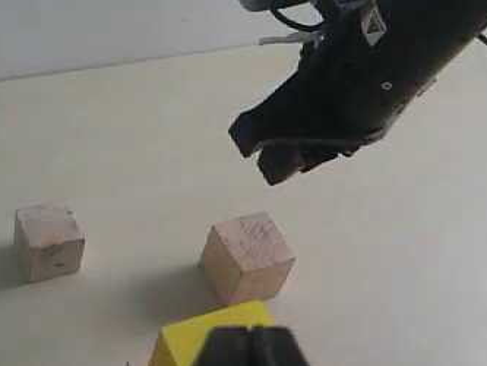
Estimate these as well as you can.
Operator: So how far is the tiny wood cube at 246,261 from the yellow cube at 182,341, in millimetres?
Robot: My estimate is 170mm.
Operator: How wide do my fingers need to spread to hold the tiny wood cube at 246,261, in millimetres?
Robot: That'd be about 67mm.
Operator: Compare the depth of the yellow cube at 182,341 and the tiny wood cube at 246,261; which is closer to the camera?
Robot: Closer: the yellow cube
